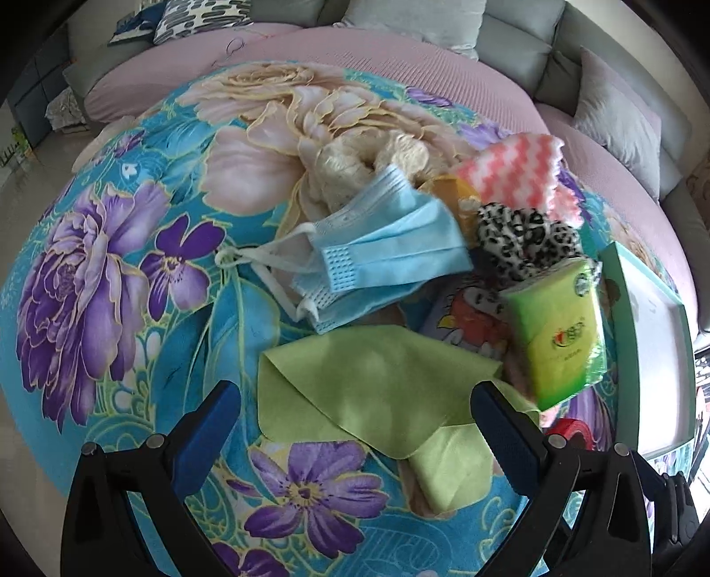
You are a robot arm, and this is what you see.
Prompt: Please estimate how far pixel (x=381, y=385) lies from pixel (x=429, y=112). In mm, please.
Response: About 304 mm.

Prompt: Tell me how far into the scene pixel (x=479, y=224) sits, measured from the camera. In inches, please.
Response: About 5 in.

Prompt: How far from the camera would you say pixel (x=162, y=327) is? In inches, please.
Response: About 5 in.

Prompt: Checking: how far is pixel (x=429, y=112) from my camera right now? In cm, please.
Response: About 25 cm.

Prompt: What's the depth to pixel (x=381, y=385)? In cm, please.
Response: About 13 cm.

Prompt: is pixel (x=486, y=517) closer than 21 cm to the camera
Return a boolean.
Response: True

